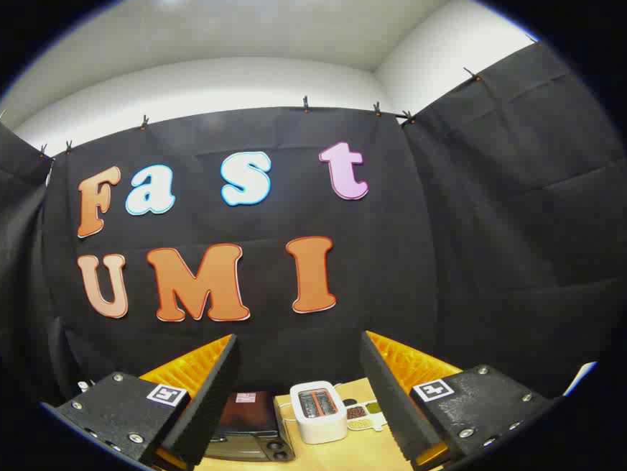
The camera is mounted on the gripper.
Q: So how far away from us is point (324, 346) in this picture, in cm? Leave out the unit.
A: 76
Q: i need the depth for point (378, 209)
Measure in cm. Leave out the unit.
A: 91
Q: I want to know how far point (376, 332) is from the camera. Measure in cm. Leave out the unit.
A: 81
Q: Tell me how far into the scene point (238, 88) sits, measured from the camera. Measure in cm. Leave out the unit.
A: 106
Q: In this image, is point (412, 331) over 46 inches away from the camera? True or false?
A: False.
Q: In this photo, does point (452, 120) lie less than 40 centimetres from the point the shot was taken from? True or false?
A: False.
